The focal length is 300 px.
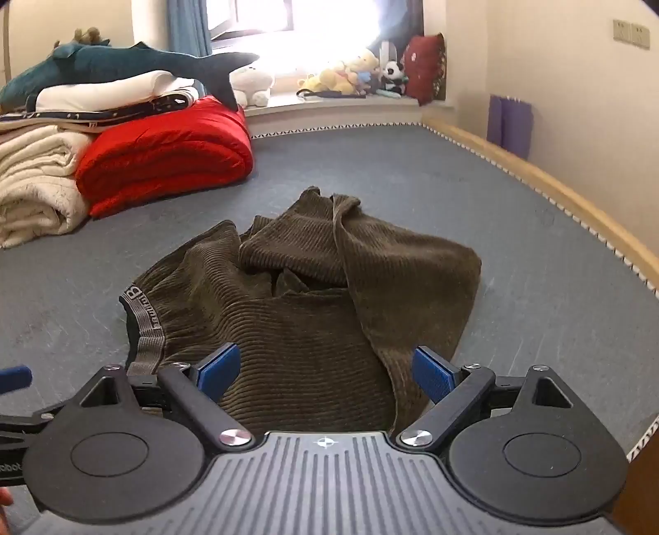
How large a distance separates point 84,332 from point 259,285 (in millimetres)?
349

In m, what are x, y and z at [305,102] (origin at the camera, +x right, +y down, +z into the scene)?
(-0.085, -0.783, 1.232)

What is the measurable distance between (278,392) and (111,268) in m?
0.51

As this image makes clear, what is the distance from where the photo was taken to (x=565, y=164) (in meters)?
0.89

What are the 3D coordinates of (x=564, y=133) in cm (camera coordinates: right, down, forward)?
(95.9, -57.2, 84.6)

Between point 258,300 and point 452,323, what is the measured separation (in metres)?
0.26

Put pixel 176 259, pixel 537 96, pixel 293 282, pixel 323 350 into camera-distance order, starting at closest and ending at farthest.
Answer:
1. pixel 323 350
2. pixel 293 282
3. pixel 176 259
4. pixel 537 96

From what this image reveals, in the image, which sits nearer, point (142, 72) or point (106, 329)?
point (106, 329)

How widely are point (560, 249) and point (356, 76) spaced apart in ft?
4.17

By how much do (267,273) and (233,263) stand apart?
0.196ft

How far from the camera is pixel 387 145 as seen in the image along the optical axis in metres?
1.07

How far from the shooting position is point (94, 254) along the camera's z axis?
0.62 metres

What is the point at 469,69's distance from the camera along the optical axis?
116.3 cm

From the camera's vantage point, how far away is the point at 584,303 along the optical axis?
0.39m

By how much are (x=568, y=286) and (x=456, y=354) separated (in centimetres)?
28.7

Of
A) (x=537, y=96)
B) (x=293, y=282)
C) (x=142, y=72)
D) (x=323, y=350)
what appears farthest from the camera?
(x=537, y=96)

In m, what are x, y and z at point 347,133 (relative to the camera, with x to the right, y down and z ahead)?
(0.102, -0.617, 1.230)

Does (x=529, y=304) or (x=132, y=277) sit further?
(x=132, y=277)

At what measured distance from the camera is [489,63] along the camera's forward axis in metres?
1.12

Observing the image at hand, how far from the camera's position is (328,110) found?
1.27m

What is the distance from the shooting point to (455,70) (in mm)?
1169

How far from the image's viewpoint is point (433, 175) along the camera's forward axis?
2.711ft

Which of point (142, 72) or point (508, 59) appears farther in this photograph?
point (508, 59)
